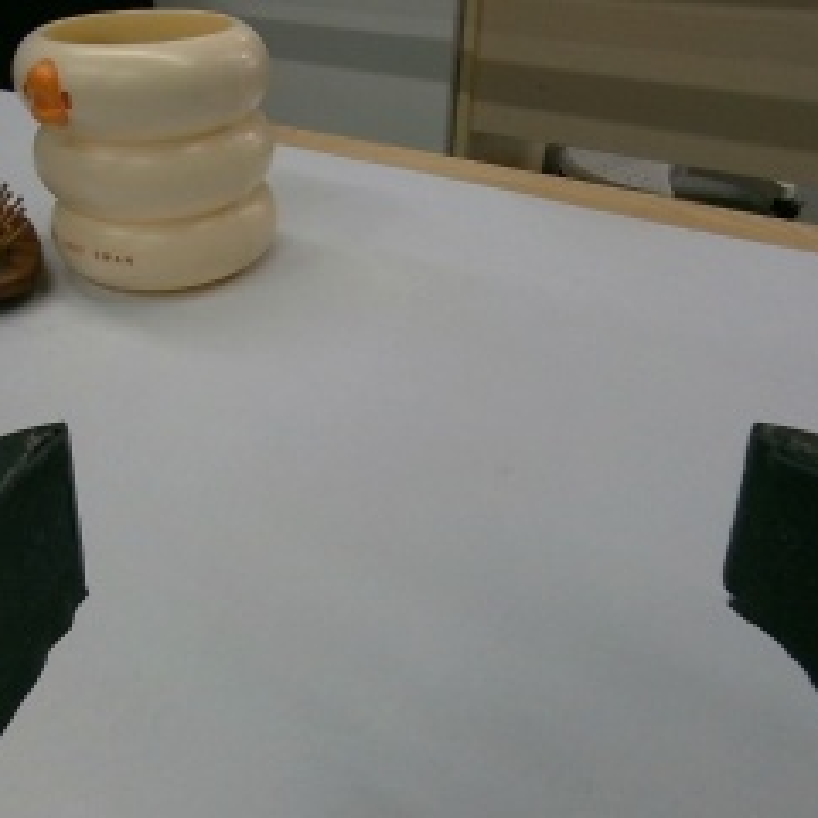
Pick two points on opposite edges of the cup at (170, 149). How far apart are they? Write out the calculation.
Real size ~ 9.5 cm
Edge pixels: (35, 156), (270, 145)
Apparent size = sqrt((270 - 35)**2 + (156 - 145)**2) = 235 px
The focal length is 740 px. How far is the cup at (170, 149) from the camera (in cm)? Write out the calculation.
Distance = focal length * real size / apparent size = 740 * 9.5 / 235 = 29.9 cm
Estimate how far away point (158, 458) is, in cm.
23.6
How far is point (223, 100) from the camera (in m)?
0.283
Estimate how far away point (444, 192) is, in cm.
41.9
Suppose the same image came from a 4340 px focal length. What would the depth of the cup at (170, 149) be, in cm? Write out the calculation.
Distance = focal length * real size / apparent size = 4340 * 9.5 / 235 = 175.4 cm
